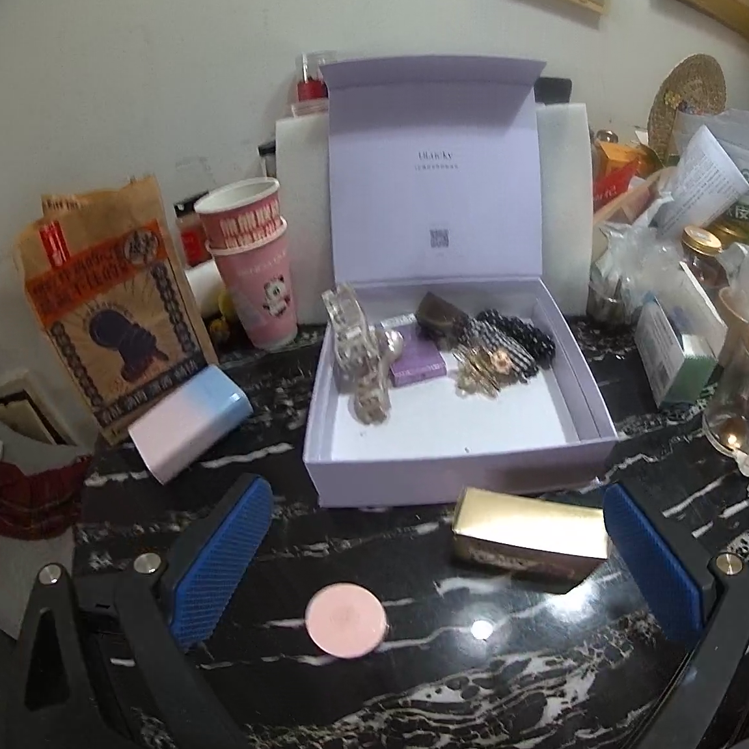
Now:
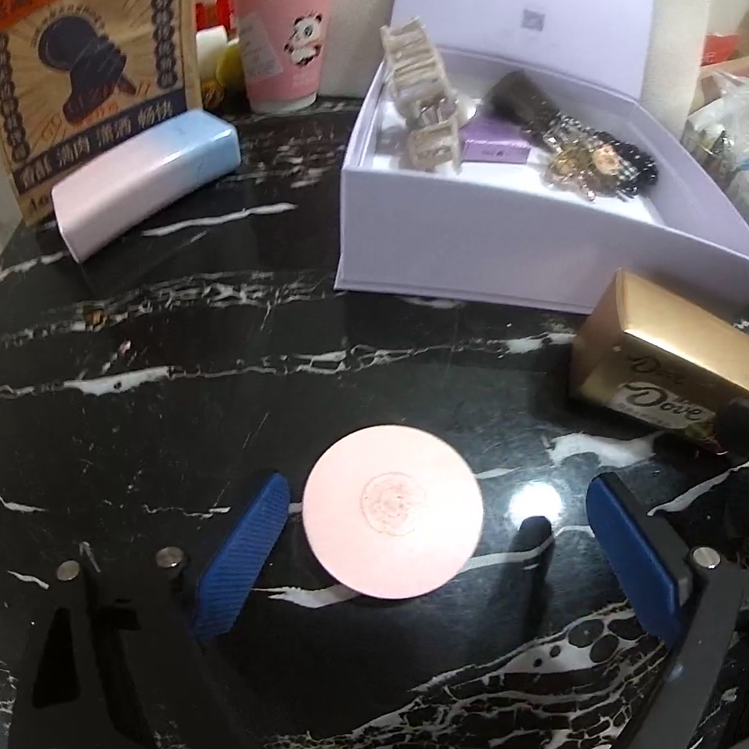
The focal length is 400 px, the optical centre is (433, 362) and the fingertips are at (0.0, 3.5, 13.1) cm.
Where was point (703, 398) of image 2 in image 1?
[523, 557]
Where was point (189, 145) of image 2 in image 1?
[218, 407]
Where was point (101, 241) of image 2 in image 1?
[175, 473]
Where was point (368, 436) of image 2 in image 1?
[333, 588]
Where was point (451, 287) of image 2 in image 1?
[383, 501]
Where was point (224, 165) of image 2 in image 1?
[243, 416]
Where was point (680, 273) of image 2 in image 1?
[542, 464]
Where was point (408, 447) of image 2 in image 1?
[351, 593]
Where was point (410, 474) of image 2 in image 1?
[351, 605]
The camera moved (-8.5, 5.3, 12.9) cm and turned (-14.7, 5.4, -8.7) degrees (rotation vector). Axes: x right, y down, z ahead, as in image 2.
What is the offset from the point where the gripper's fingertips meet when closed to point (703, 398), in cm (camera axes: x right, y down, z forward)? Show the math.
Match in image 1: (523, 557)
Lens distortion: too large to triangulate
Depth by eye: about 12.8 cm
Right of the camera: about 10.4 cm
Down from the camera: about 1.4 cm
Offset = (right, down, depth) - fingertips = (10.4, 1.4, 12.8) - (0.0, 3.5, 13.1) = (10.4, -2.1, -0.3) cm
If I closed now, would that point be between the fingertips? no
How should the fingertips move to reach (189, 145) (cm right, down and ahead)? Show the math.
Match in image 1: (218, 407)
Lens distortion: too large to triangulate
Depth by eye: about 17.2 cm
Right of the camera: about -14.0 cm
Down from the camera: about -12.4 cm
Offset = (right, down, depth) - fingertips = (-14.0, -12.4, 17.2) - (0.0, 3.5, 13.1) = (-14.0, -15.9, 4.1) cm
If I closed now, would that point be between the fingertips? no
